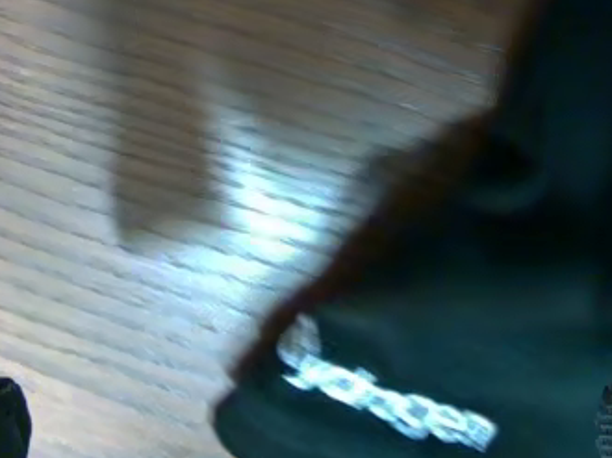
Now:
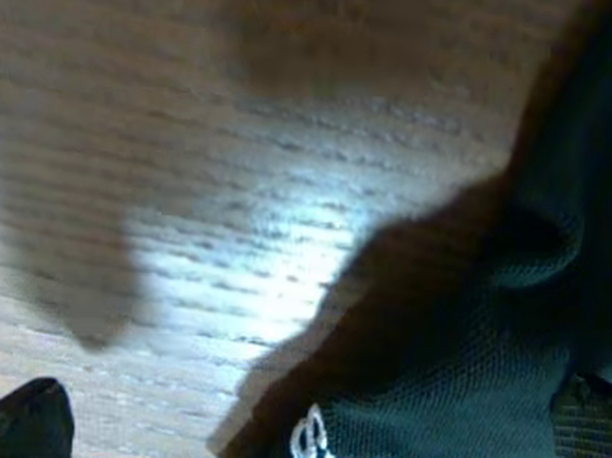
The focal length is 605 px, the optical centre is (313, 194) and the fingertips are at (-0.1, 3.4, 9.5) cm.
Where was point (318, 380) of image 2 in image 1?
[315, 299]
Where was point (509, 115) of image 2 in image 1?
[490, 56]
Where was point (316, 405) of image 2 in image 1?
[302, 311]
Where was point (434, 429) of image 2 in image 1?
[416, 347]
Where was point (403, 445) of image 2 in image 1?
[386, 360]
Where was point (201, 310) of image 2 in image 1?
[217, 227]
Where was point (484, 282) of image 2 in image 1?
[463, 207]
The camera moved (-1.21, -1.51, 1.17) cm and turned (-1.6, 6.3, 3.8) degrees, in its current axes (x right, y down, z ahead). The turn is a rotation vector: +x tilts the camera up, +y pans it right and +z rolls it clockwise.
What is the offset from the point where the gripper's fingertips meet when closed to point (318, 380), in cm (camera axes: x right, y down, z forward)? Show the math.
In image 1: (315, 299)
Lens distortion: small
With the camera's turn undone = (315, 299) rotated by (1.6, -6.3, -3.8) degrees = (255, 284)
Disparity in y = 284 - 380 = -96 px
Pixels from centre = 284 - 194 = 90 px
Depth = (focal length × move down - pixels from centre × move ahead) / disparity = (605 × (-1.51) - 90 × 1.17) / (-96) = (-913.55 - 105.3) / (-96) = -1018.85 / (-96) = 10.6 cm
Right of the camera = (x - centre x) × depth / focal length = (318 - 313) × 10.6 / 605 = 0.1 cm
Down from the camera = (y - centre y) × depth / focal length = (380 - 194) × 10.6 / 605 = 3.3 cm
From the fingertips = (right, down, depth) - fingertips = (0.1, 3.3, 10.6) - (-0.1, 3.4, 9.5) = (0.2, -0.1, 1.1) cm
Between the fingers? maybe
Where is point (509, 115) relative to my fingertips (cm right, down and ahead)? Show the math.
In image 1: (490, 56)
Lens distortion: small
With the camera's turn undone = (490, 56) rotated by (1.6, -6.3, -3.8) degrees = (411, 33)
Disparity in x = 411 - 509 = -98 px
Pixels from centre = 411 - 313 = 98 px
Depth = (focal length × move right - pixels from centre × move ahead) / disparity = (605 × (-1.21) - 98 × 1.17) / (-98) = (-732.05 - 114.66) / (-98) = -846.71 / (-98) = 8.6 cm
Right of the camera = (x - centre x) × depth / focal length = (509 - 313) × 8.6 / 605 = 2.8 cm
Down from the camera = (y - centre y) × depth / focal length = (115 - 194) × 8.6 / 605 = -1.1 cm
From the fingertips = (right, down, depth) - fingertips = (2.8, -1.1, 8.6) - (-0.1, 3.4, 9.5) = (2.9, -4.5, -0.9) cm
Between the fingers? no
